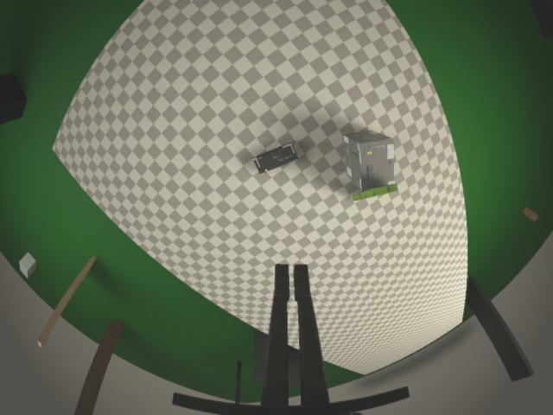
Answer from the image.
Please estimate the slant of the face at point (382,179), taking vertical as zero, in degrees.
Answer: 90 deg
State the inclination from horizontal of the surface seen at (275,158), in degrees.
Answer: 0 deg
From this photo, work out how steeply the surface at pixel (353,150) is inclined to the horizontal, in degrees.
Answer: 90 deg
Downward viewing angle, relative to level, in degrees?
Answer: 61 deg
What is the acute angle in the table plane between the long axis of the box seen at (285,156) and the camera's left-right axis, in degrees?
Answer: 22 deg
